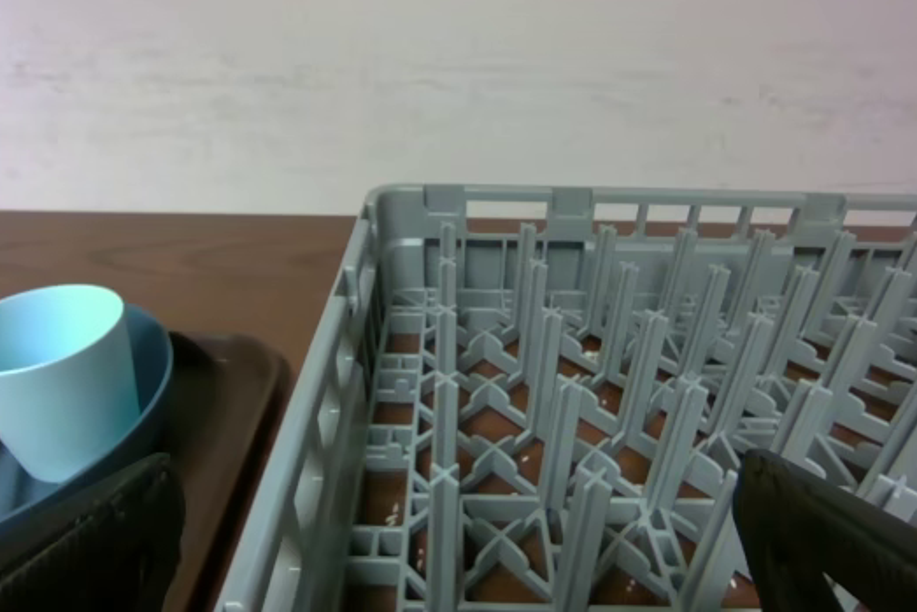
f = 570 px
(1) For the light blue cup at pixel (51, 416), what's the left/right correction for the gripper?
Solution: 18.5 cm left to line up with the light blue cup at pixel (51, 416).
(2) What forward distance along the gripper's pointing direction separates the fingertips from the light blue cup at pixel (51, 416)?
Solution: About 14.3 cm along the axis.
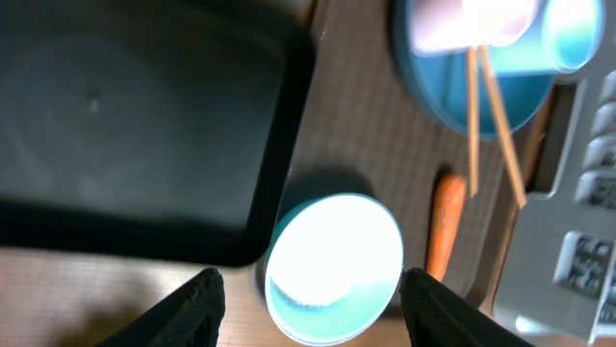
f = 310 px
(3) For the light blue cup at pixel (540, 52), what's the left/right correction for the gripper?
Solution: 19.7 cm right to line up with the light blue cup at pixel (540, 52).
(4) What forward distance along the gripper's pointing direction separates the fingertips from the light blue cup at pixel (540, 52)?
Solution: About 21.3 cm along the axis.
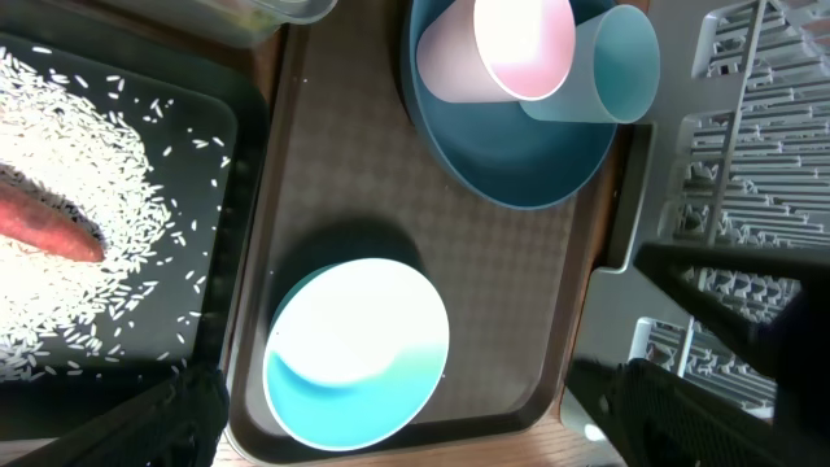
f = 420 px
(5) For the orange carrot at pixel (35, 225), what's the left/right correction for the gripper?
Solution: 17.3 cm left to line up with the orange carrot at pixel (35, 225).
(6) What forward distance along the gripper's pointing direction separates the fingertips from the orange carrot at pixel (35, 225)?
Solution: About 10.1 cm along the axis.
